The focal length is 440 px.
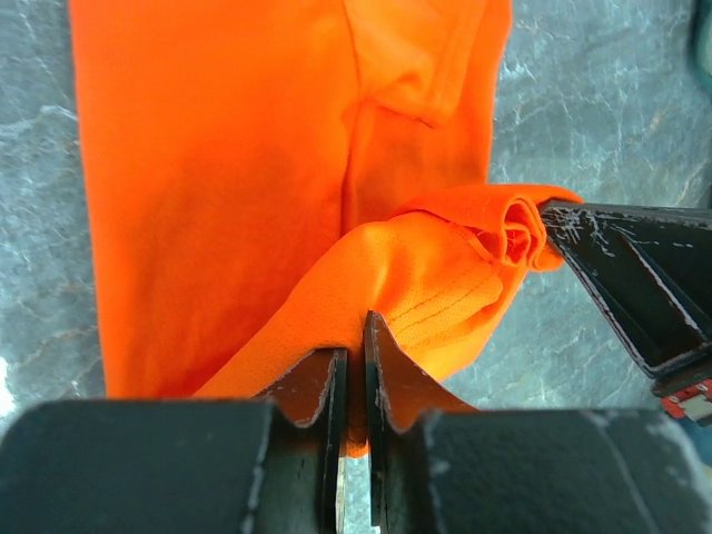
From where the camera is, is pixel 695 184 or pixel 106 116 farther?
pixel 695 184

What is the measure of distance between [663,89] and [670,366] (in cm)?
34.0

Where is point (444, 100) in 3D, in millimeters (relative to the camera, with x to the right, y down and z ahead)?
(40, -81, 209)

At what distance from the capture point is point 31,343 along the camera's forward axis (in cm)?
16.6

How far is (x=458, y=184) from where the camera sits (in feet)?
0.83

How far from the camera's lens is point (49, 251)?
0.533 feet

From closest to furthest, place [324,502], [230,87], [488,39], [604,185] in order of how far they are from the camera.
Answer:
[324,502], [230,87], [488,39], [604,185]

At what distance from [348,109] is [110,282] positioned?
0.409 ft

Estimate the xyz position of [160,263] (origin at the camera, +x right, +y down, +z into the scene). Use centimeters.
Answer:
(-8.3, -0.2, 17.8)

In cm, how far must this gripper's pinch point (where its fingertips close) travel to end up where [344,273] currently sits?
2.2

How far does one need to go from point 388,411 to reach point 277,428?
0.03 meters

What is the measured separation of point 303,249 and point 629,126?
12.85 inches

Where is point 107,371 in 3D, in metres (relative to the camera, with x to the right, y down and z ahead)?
(-0.106, 0.043, 0.180)

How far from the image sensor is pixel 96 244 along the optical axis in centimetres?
16.6

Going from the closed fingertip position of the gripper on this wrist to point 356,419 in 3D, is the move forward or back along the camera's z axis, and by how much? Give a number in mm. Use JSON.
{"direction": "back", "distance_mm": 36}

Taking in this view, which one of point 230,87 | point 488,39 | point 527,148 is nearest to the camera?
point 230,87

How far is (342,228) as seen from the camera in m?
0.21

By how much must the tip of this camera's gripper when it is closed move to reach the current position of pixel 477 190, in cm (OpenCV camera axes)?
(4.4, -4.8, 1.2)

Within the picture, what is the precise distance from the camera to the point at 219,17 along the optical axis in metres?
0.16

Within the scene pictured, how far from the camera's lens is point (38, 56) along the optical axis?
0.488ft

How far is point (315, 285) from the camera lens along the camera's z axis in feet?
0.44

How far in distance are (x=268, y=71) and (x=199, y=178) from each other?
2.03 inches

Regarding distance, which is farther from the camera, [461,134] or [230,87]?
[461,134]

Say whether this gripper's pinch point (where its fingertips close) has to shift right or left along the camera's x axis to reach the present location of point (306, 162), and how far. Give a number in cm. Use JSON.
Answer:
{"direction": "left", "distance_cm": 2.3}

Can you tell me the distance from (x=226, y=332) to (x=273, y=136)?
8.9 cm

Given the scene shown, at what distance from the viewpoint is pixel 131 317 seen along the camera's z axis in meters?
0.18
